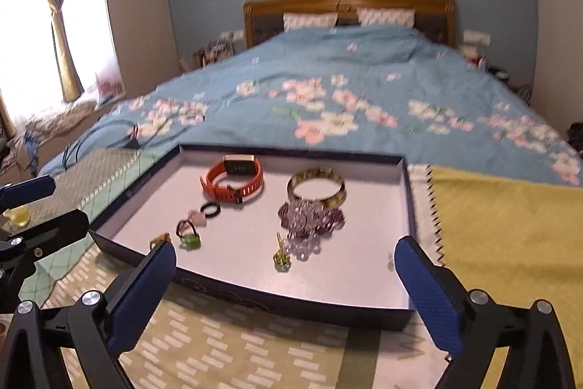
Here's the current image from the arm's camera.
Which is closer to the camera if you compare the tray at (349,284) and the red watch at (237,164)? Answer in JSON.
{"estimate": "tray"}
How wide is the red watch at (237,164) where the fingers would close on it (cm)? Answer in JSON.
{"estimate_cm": 7.1}
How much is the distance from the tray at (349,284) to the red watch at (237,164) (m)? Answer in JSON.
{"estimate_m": 0.194}
